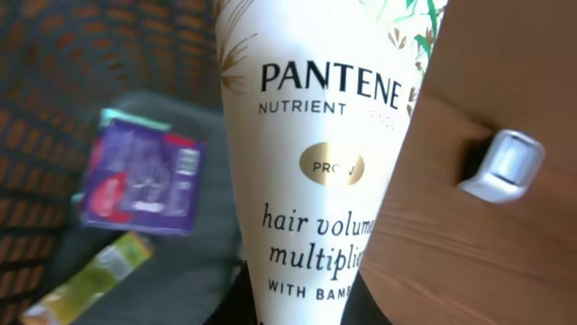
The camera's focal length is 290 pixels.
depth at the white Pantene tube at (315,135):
2 in
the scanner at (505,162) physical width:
6 in
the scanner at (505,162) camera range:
21 in
